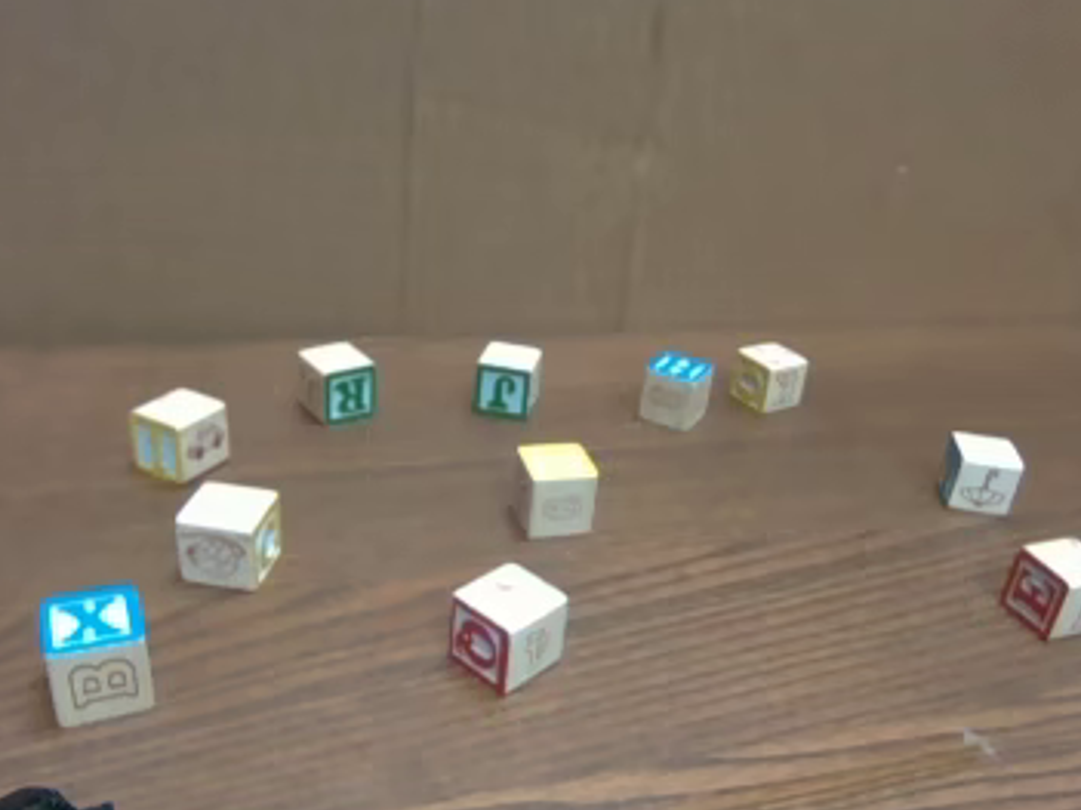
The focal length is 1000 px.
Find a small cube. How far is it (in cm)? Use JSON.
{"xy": [223, 525], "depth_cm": 37.6}
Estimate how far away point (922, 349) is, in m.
0.71
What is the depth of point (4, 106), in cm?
50.8
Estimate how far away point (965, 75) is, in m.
0.67
